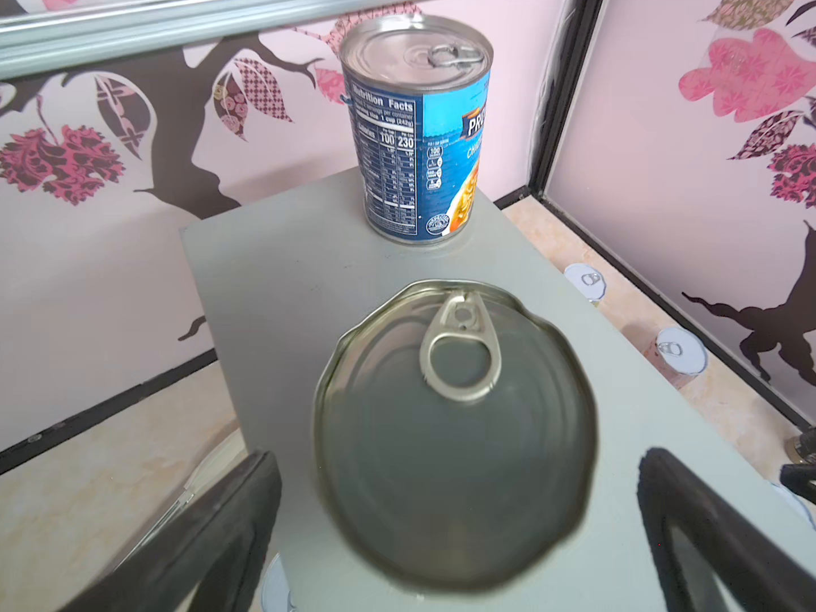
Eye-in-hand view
the silver tin lid at [409, 52] offset from gripper (L/R) - 2.3 cm left
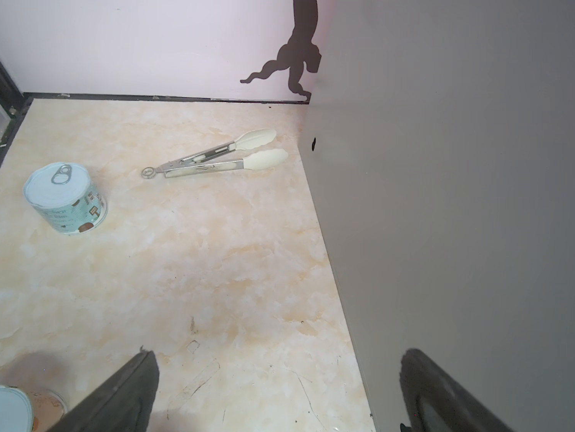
the teal can offset from gripper (L/R) - 27.4 cm left
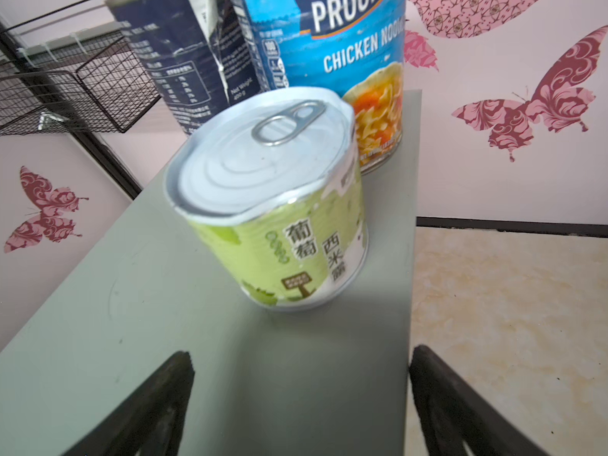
the green can offset from gripper (L/R) - 1.1 cm left
